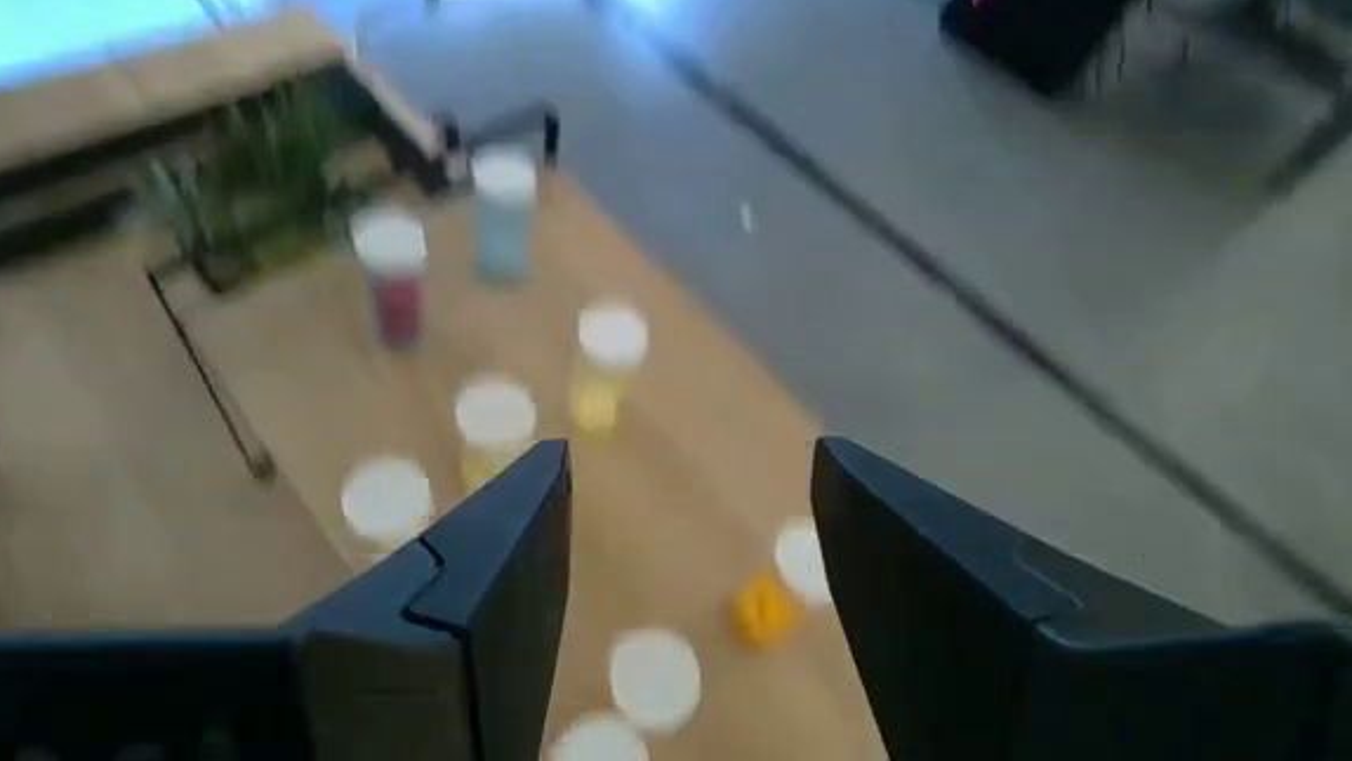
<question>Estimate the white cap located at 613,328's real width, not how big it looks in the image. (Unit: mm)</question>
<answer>Approximately 24mm.</answer>
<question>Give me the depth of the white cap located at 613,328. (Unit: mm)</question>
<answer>The white cap located at 613,328 sits about 285mm away.</answer>
